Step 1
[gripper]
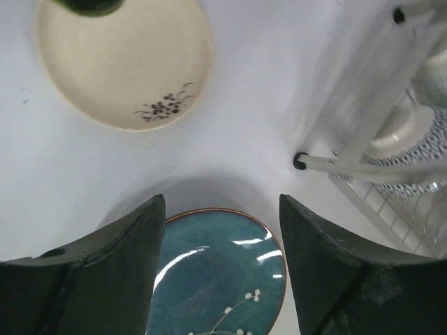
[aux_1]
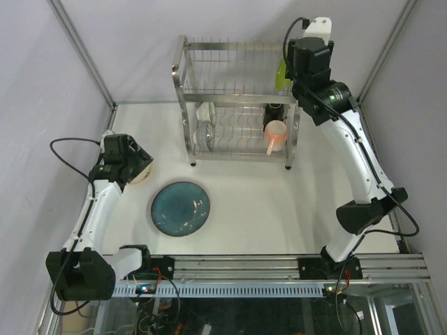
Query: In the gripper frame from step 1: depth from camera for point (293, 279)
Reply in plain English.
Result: 120 mm from the camera.
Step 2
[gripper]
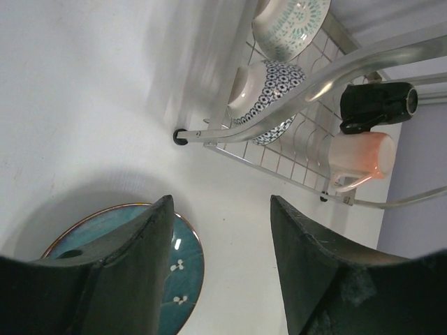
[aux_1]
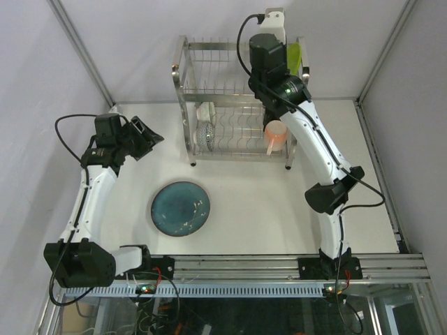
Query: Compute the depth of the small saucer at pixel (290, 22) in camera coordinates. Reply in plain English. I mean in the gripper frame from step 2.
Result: It's roughly 324 mm from the lens.
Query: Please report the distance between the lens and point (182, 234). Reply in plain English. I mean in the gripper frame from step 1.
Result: Estimated at 287 mm.
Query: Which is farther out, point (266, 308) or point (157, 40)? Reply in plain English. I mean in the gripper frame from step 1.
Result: My answer is point (266, 308).
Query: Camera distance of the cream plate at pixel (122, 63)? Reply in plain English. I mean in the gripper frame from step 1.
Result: I'd estimate 257 mm.
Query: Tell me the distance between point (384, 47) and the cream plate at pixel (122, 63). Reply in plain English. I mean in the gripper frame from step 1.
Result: approx 361 mm
